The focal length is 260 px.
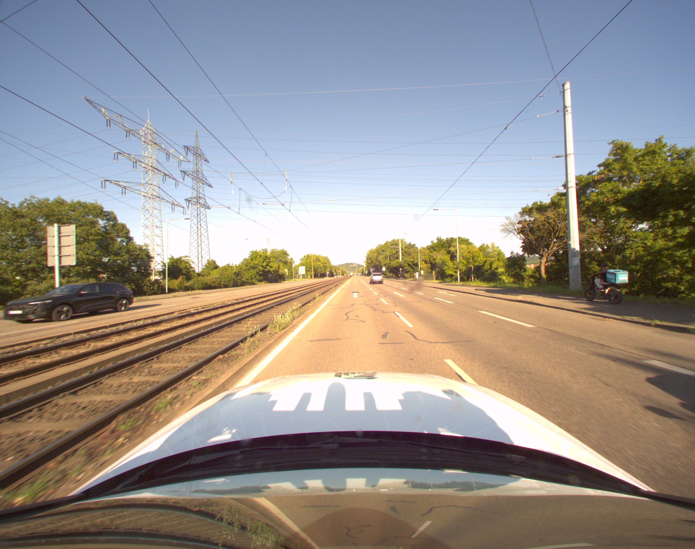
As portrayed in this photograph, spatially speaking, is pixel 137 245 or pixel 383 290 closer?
pixel 383 290

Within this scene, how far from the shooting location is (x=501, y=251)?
2902 inches

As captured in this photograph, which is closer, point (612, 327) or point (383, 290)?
point (612, 327)

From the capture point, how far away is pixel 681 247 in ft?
34.2

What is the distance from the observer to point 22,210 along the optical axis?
78.8 ft

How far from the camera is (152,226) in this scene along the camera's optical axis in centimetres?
4994

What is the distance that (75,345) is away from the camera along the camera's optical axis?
678 centimetres

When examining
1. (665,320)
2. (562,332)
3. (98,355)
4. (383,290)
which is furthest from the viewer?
(383,290)

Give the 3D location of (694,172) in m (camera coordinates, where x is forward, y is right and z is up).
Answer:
(7.68, 10.10, 2.92)

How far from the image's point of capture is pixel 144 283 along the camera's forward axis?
26558mm

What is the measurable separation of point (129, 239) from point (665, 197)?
1884 inches

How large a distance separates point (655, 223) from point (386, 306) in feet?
32.7

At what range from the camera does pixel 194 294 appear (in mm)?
29390

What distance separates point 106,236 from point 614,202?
43.6 m

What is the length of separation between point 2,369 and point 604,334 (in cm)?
1284

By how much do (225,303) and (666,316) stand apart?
18647mm

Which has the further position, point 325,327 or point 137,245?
point 137,245

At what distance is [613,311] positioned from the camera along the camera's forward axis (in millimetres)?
8696

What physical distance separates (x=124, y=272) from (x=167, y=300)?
567 inches

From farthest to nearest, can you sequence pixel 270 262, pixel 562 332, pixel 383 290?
pixel 270 262, pixel 383 290, pixel 562 332

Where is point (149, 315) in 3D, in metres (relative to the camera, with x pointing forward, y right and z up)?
(11.80, -9.20, -1.90)

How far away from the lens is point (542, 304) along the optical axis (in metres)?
11.4

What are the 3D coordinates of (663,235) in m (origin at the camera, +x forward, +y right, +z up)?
(14.70, 17.57, 2.10)
